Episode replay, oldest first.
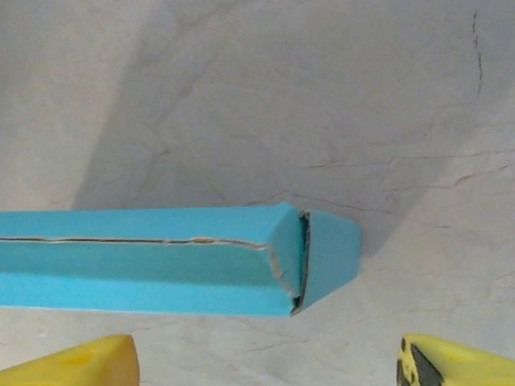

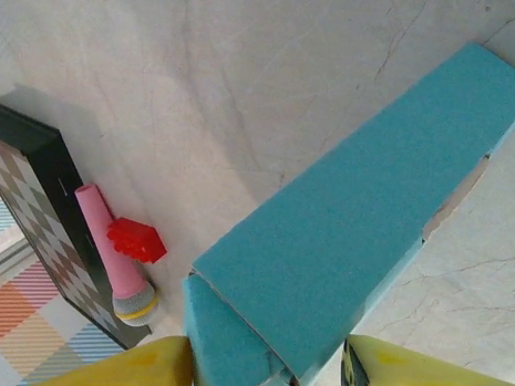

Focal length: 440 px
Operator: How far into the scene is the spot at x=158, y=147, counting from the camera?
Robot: about 33.0 centimeters
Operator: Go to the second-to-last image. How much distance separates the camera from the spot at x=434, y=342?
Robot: about 8.4 centimeters
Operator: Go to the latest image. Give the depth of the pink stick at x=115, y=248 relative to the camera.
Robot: about 45.4 centimeters
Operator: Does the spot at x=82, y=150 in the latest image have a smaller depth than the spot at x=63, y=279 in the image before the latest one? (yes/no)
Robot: no
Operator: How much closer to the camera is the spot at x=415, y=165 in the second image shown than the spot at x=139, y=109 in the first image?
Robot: 17.7 centimeters
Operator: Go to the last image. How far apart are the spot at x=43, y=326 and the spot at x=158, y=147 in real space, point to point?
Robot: about 65.2 centimeters
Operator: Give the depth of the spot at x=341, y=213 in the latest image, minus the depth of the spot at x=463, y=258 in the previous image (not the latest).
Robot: -12.3 centimeters
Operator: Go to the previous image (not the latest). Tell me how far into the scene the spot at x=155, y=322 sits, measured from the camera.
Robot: about 27.9 centimeters
